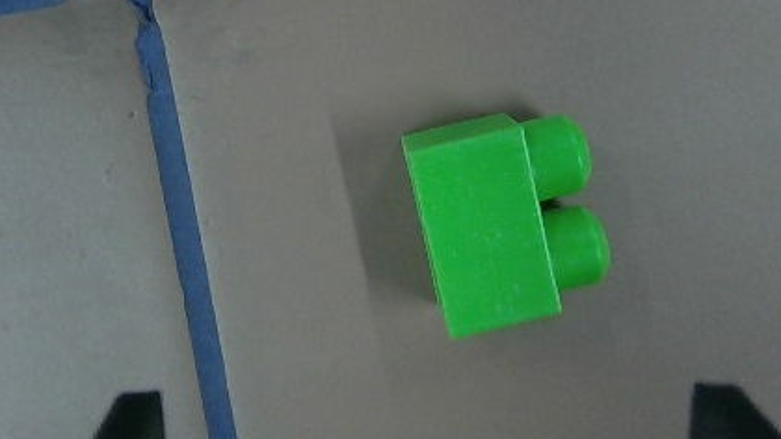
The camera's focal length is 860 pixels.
can u tell if the green block at 506,253 is left or right of gripper
Tell me briefly. Going by the photo, right.
How far in front of the end effector tip, along its axis, is the green block at 506,253? Roughly is fine. Tell me briefly. Roughly 114 millimeters ahead of the tips.
